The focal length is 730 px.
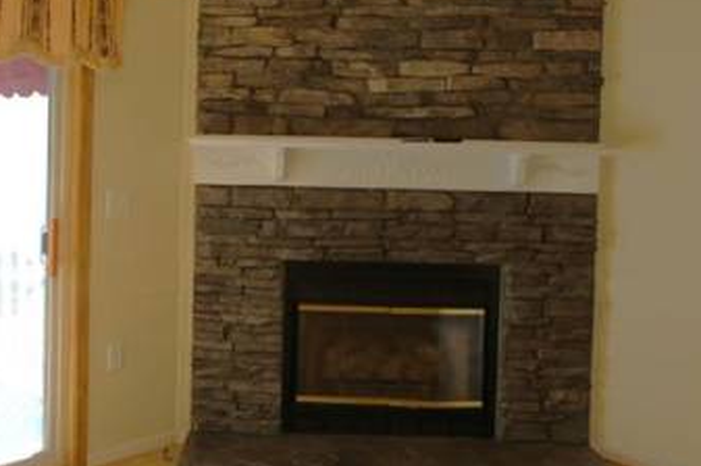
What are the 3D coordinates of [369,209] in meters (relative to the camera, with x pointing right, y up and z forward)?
(0.07, 0.13, 3.59)

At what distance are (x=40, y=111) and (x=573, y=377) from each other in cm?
281

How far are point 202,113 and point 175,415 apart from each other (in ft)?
5.01

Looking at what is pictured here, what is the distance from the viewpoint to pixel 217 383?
3.64 m

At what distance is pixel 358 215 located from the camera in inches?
141

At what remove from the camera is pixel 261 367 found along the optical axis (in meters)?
3.65

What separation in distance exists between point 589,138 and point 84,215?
2405 millimetres

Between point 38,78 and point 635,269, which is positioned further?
point 635,269

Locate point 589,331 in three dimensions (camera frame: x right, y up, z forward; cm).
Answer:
(112, -45, 374)

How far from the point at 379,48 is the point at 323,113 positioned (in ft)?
1.35

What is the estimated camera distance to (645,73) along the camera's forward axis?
354cm

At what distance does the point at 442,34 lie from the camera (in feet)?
11.5

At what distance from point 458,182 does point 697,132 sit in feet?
3.38

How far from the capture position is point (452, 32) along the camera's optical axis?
3.52 m

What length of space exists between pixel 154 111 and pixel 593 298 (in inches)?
90.9

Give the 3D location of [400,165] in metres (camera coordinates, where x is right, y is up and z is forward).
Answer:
(0.22, 0.34, 3.55)

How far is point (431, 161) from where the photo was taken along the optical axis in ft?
11.7

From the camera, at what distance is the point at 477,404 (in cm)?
380

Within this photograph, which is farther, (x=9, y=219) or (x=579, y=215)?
(x=579, y=215)

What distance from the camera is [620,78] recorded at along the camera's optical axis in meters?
3.61

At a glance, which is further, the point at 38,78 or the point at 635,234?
the point at 635,234
